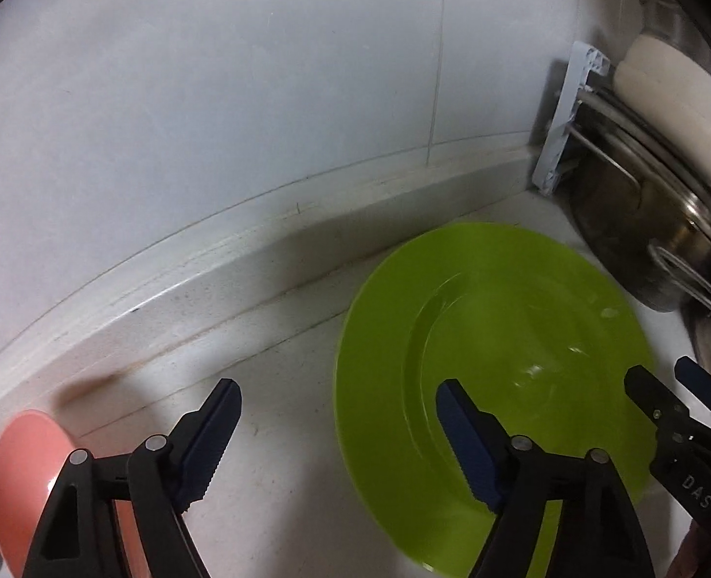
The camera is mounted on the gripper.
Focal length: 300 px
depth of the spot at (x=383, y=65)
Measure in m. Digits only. 0.121
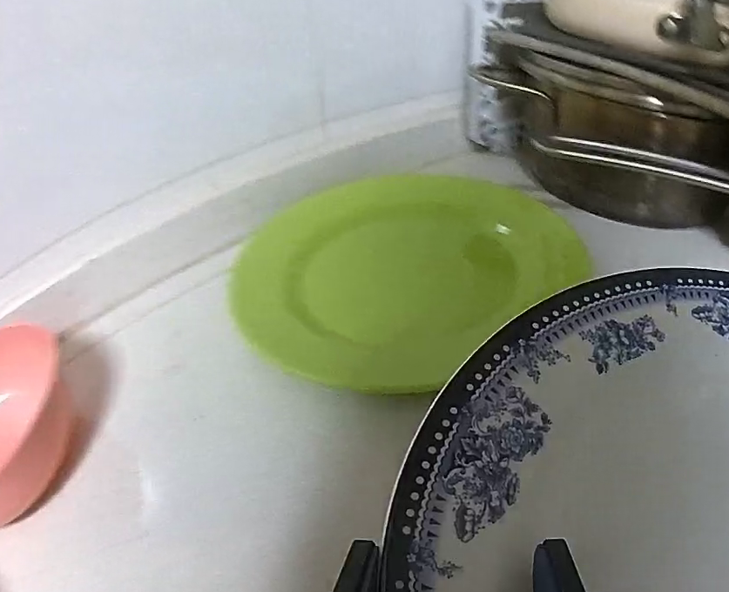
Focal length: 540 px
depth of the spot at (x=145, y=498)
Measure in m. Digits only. 0.237
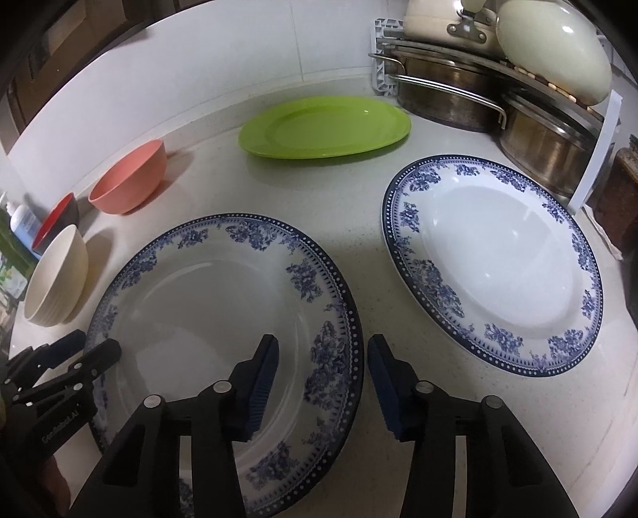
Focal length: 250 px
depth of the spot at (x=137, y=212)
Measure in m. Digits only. 0.243
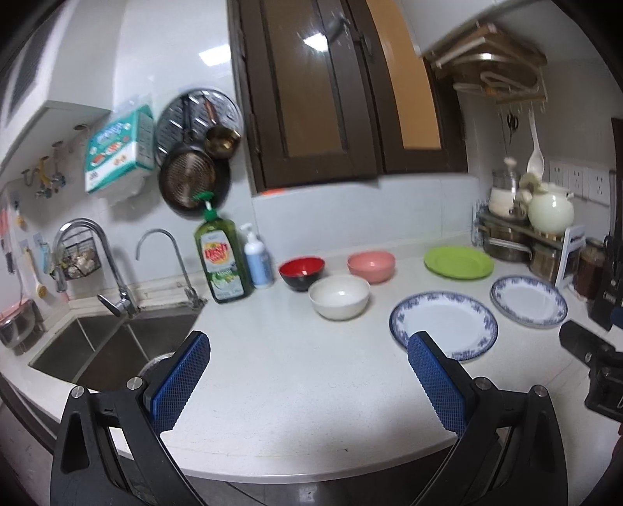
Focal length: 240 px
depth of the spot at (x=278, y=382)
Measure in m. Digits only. 0.352
